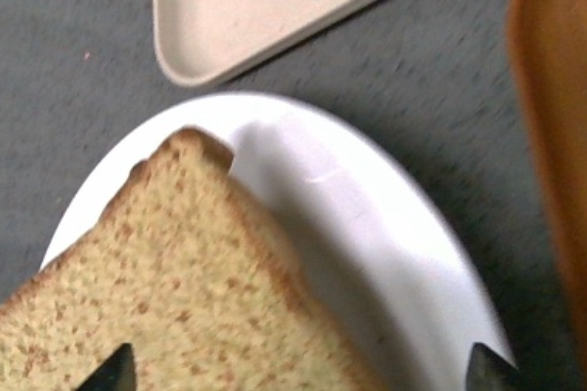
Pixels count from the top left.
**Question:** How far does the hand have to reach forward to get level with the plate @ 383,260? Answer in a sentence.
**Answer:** For the fingertips to be even with the plate @ 383,260, the arm must advance 5.3 cm.

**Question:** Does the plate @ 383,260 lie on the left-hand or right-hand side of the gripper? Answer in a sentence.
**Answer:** Relative to the gripper, the plate @ 383,260 is on the right.

